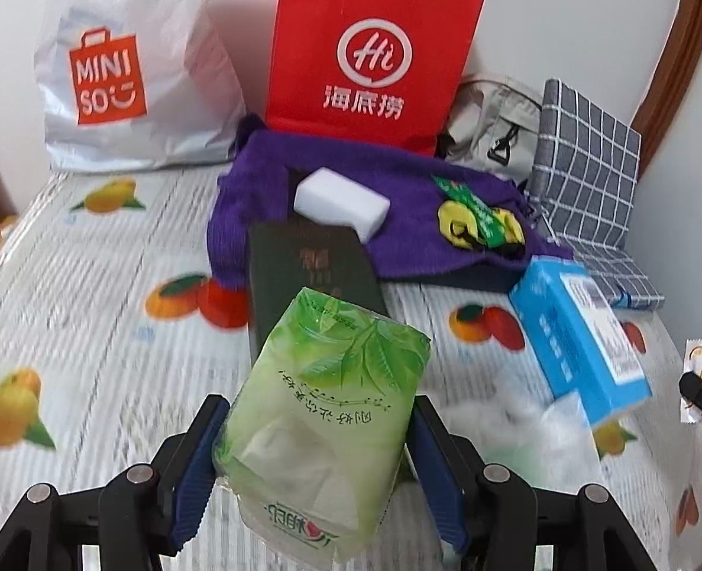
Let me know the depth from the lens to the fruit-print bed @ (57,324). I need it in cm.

21 cm, roughly.

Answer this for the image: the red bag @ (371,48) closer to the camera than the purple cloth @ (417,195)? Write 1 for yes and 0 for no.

1

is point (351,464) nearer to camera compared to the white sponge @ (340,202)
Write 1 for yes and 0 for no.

1

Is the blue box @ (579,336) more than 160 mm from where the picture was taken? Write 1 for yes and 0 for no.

1

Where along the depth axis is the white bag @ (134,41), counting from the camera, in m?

That's 0.23 m.

